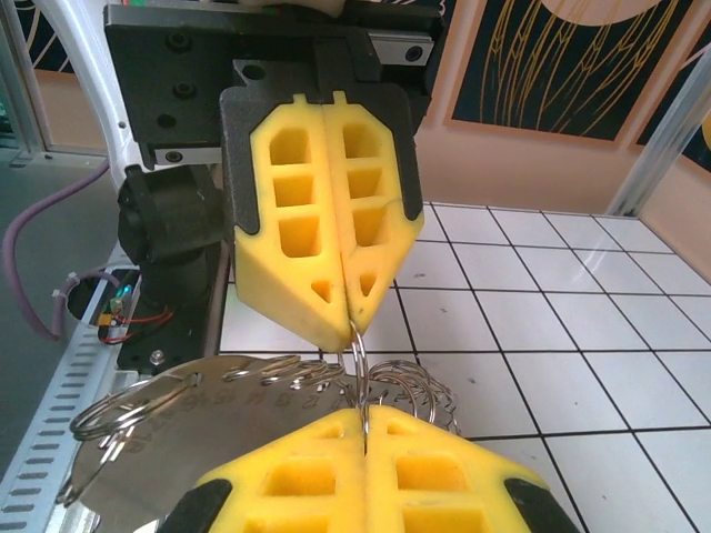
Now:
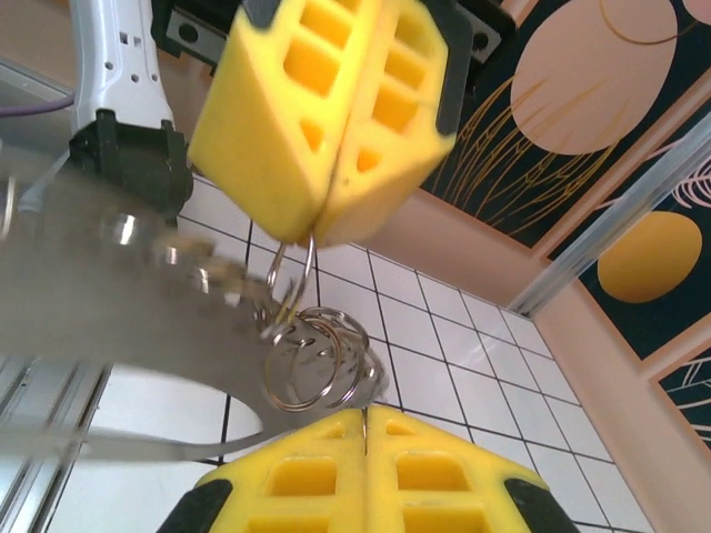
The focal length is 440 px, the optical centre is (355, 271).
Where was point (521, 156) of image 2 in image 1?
[568, 44]
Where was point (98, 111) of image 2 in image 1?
[126, 169]
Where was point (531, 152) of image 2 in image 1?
[579, 35]
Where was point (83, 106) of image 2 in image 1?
[115, 167]
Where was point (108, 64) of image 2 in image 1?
[121, 124]
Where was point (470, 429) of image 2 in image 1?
[584, 353]
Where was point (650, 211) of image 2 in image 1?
out of view
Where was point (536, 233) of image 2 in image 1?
[614, 122]
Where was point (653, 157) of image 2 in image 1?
out of view
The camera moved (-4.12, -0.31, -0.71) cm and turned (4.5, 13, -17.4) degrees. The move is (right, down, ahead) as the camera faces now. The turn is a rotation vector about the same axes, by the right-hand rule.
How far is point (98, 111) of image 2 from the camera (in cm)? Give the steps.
Same point in image 1: (126, 169)
Lens distortion: small
Corrected for the turn = (126, 169) rotated by (-4.5, -13, 17.4) degrees = (33, 104)
Shift in x = 33 - 98 = -65 px
Pixels from centre = 33 - 355 = -322 px
Depth = (focal length · move right - pixels from centre · move ahead) / shift = (440 · (-4.12) - (-322) · (-0.71)) / (-65) = (-1812.8 - 228.62) / (-65) = -2041.42 / (-65) = 31.4 cm
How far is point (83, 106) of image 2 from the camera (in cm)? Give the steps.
Same point in image 1: (115, 167)
Lens distortion: small
Corrected for the turn = (115, 167) rotated by (-4.5, -13, 17.4) degrees = (20, 97)
Shift in x = 20 - 83 = -63 px
Pixels from centre = 20 - 355 = -335 px
Depth = (focal length · move right - pixels from centre · move ahead) / shift = (440 · (-4.12) - (-335) · (-0.71)) / (-63) = (-1812.8 - 237.85) / (-63) = -2050.65 / (-63) = 32.6 cm
